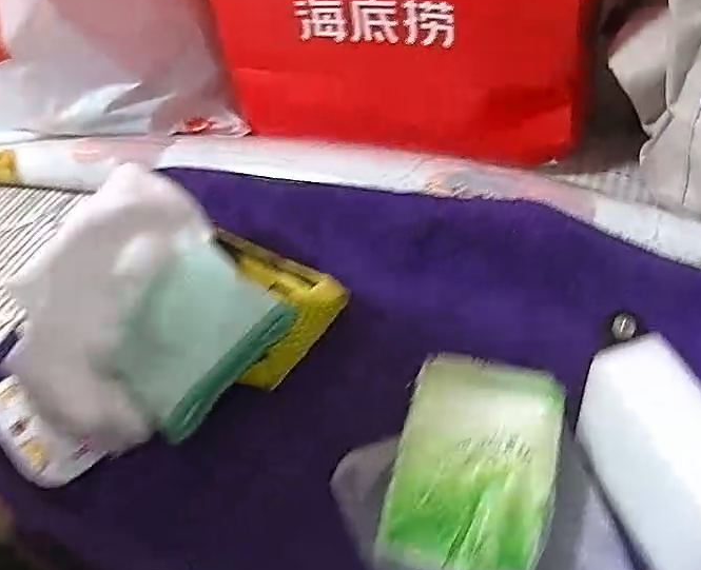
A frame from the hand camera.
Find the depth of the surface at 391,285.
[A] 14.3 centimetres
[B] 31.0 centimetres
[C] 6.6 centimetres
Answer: [B] 31.0 centimetres
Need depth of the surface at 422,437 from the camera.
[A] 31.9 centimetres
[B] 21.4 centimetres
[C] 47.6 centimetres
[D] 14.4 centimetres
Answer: [B] 21.4 centimetres
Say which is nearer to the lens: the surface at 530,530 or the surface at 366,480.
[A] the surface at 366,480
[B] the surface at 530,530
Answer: [B] the surface at 530,530
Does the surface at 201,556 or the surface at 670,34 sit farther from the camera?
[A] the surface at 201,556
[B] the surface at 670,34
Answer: [B] the surface at 670,34
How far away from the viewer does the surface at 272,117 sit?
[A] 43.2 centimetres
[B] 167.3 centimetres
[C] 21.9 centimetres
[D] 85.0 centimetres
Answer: [A] 43.2 centimetres
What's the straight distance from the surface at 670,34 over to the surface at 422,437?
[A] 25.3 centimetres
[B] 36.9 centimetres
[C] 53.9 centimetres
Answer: [A] 25.3 centimetres
